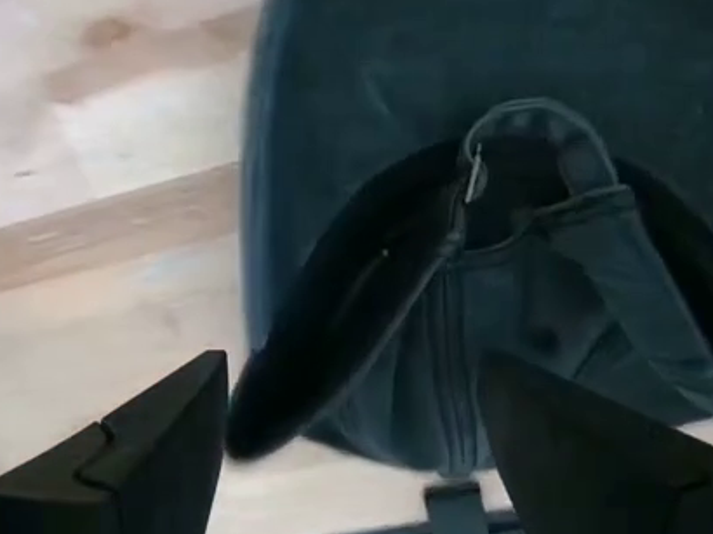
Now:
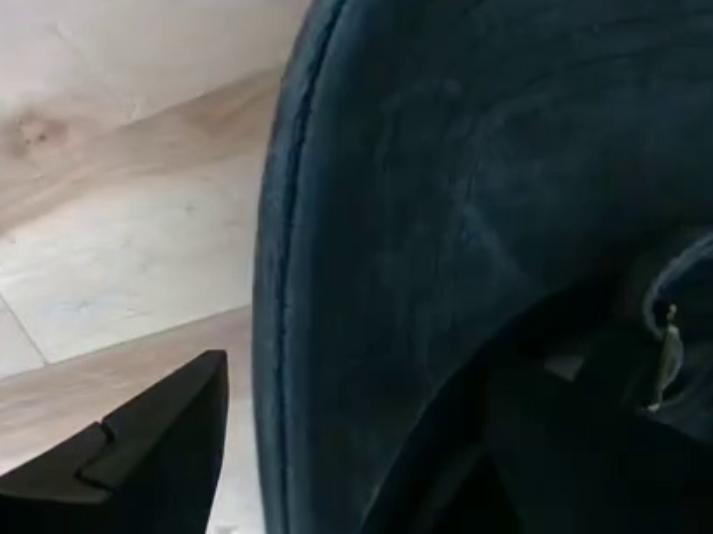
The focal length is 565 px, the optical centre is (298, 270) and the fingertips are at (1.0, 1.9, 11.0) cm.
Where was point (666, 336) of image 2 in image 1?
[474, 161]
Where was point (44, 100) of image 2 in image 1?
[121, 11]
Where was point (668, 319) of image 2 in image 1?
[477, 151]
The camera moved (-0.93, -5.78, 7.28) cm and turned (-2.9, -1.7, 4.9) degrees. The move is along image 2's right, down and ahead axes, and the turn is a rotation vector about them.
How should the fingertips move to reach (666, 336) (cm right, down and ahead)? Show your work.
Same point in image 1: (474, 161)
Lens distortion: small
Corrected for the turn = (474, 161) rotated by (2.9, 1.7, -4.9) degrees = (483, 114)
Disparity in y = 114 - 336 = -222 px
Pixels from centre = 114 - 270 = -156 px
Depth = (focal length × move down - pixels from centre × move ahead) / disparity = (565 × (-5.78) - (-156) × 7.28) / (-222) = (-3265.7 - (-1135.68)) / (-222) = -2130.02 / (-222) = 9.6 cm
Right of the camera = (x - centre x) × depth / focal length = (666 - 298) × 9.6 / 565 = 6.3 cm
Down from the camera = (y - centre y) × depth / focal length = (336 - 270) × 9.6 / 565 = 1.1 cm
Offset = (right, down, depth) - fingertips = (6.3, 1.1, 9.6) - (1.0, 1.9, 11.0) = (5.3, -0.8, -1.4) cm
Would the fingertips close on that exact spot? no
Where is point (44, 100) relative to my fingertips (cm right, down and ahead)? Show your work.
Same point in image 1: (121, 11)
Lens distortion: small
Corrected for the turn = (121, 11) rotated by (2.9, 1.7, -4.9) degrees = (112, -6)
Disparity in y = -6 - 100 = -106 px
Pixels from centre = -6 - 270 = -276 px
Depth = (focal length × move down - pixels from centre × move ahead) / disparity = (565 × (-5.78) - (-276) × 7.28) / (-106) = (-3265.7 - (-2009.28)) / (-106) = -1256.42 / (-106) = 11.9 cm
Right of the camera = (x - centre x) × depth / focal length = (44 - 298) × 11.9 / 565 = -5.3 cm
Down from the camera = (y - centre y) × depth / focal length = (100 - 270) × 11.9 / 565 = -3.6 cm
Offset = (right, down, depth) - fingertips = (-5.3, -3.6, 11.9) - (1.0, 1.9, 11.0) = (-6.3, -5.5, 0.9) cm
Would the fingertips close on that exact spot? no
